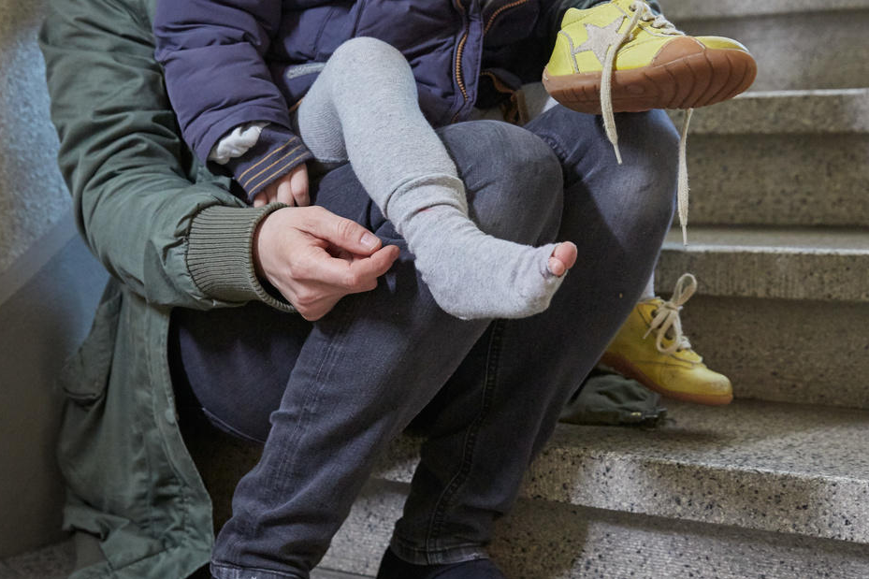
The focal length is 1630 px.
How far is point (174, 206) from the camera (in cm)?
143.5
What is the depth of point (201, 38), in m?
1.450
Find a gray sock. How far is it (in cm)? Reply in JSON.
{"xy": [418, 184], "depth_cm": 131.0}
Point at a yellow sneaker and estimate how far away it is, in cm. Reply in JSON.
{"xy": [641, 62], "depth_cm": 133.8}
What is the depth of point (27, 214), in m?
1.759
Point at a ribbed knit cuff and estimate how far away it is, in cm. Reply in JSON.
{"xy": [228, 254], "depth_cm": 137.7}
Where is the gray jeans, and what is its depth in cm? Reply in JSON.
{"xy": [430, 351], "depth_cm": 136.3}
